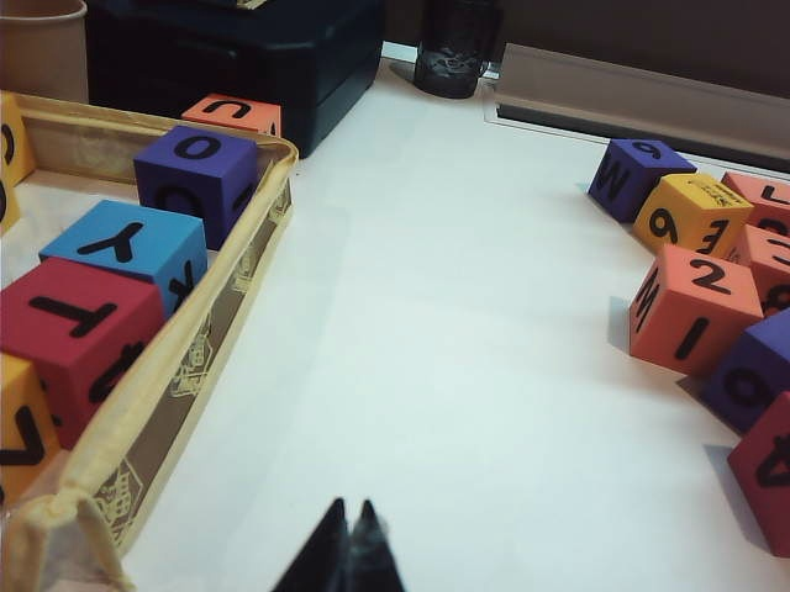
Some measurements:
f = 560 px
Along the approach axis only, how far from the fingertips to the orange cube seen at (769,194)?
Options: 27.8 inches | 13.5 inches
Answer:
13.5 inches
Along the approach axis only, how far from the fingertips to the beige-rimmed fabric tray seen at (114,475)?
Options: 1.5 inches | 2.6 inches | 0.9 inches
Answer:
2.6 inches
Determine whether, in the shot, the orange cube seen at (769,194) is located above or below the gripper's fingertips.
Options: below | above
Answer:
above
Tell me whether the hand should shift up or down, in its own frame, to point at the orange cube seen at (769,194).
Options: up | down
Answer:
down
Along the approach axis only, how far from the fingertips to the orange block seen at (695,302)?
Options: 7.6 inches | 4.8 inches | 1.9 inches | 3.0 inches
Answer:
7.6 inches
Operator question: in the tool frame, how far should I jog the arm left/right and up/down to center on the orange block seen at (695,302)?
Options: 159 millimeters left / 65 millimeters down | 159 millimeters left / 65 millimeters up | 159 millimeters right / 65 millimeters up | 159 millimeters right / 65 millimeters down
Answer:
159 millimeters right / 65 millimeters down
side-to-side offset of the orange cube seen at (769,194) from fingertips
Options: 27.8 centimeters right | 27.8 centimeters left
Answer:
27.8 centimeters right
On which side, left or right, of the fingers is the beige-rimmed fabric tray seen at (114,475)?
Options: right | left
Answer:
left
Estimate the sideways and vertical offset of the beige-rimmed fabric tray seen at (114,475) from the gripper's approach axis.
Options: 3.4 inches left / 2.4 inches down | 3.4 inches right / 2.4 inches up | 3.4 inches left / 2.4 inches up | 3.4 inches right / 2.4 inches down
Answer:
3.4 inches left / 2.4 inches down
